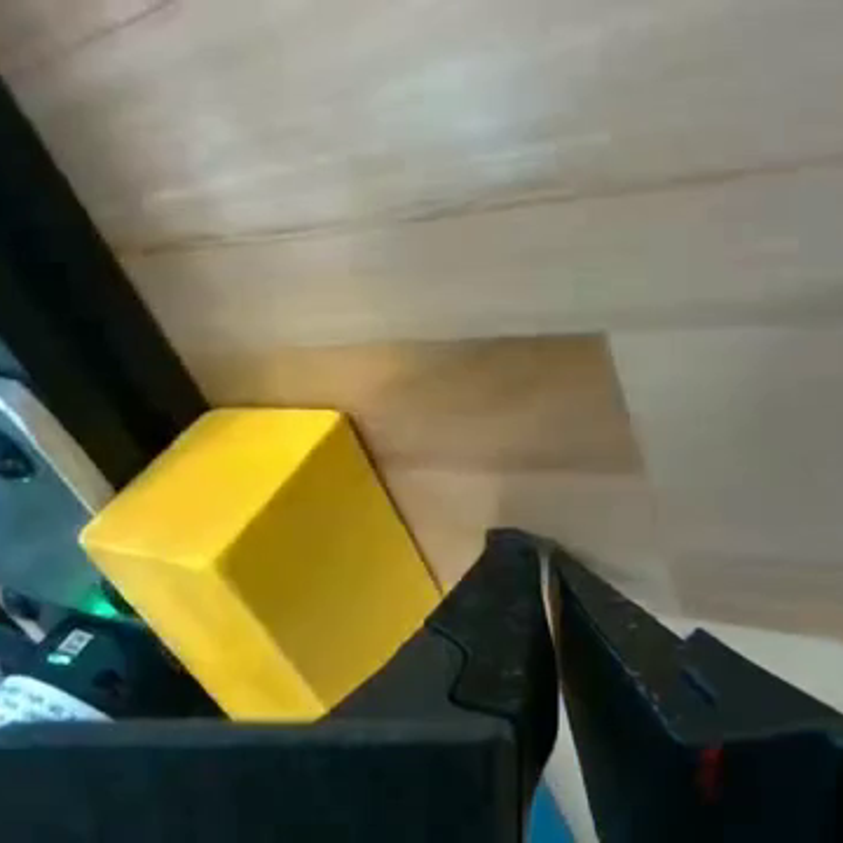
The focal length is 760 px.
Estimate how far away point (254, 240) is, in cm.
9.3
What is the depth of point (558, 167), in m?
0.069
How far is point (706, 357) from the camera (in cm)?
7.6
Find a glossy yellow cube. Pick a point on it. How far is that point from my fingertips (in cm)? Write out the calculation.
Where the fingertips would meet: at (538, 561), depth ≈ 11.0 cm
Glossy yellow cube: at (270, 556), depth ≈ 9.5 cm
Ahead = object depth − fingertip depth = 9.5 − 11.0 = -1.5 cm
Right of the fingertips ≈ -3.5 cm
Down from the fingertips ≈ -0.3 cm
Distance = √(ahead² + right² + down²) = √((-1.5)² + (-3.5)² + (-0.3)²) = 3.8 cm
